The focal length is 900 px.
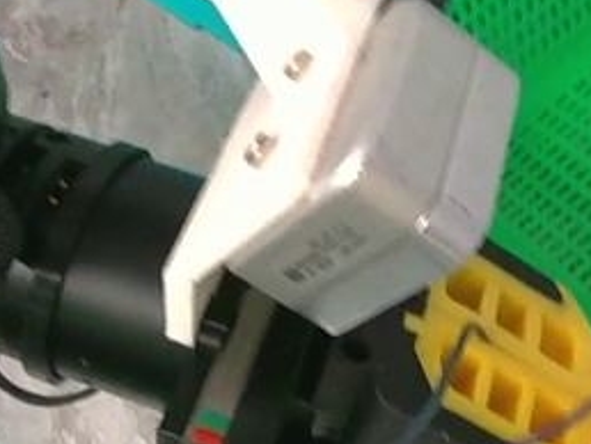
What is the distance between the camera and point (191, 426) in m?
0.164

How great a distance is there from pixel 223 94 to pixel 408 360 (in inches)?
15.35

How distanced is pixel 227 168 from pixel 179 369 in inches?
2.34

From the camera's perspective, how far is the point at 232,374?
0.555ft

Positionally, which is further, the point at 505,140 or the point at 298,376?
the point at 298,376

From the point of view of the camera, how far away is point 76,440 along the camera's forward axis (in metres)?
0.461

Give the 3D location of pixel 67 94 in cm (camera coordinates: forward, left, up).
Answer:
(60.7, 15.7, 8.7)

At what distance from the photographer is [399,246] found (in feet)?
0.428

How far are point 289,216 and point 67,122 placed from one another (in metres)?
0.488

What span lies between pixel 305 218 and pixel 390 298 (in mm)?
22

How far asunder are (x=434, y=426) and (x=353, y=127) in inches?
2.96

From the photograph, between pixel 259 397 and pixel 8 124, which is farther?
pixel 8 124

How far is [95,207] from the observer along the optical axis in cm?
19.3

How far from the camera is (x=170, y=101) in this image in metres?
0.565

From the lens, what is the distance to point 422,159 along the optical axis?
127mm

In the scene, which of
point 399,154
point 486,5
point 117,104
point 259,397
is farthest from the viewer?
point 117,104

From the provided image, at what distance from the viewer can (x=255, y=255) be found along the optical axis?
0.466 feet

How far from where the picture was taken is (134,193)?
196 millimetres

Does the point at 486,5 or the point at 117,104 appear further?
the point at 117,104

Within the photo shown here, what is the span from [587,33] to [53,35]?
0.377 meters

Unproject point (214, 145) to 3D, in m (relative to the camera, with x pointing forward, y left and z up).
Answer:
(0.532, 0.049, 0.046)

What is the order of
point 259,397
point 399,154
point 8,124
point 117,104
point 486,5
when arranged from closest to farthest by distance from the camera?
point 399,154, point 259,397, point 8,124, point 486,5, point 117,104

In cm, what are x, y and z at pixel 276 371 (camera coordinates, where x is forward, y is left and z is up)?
(17.2, 0.4, -2.9)
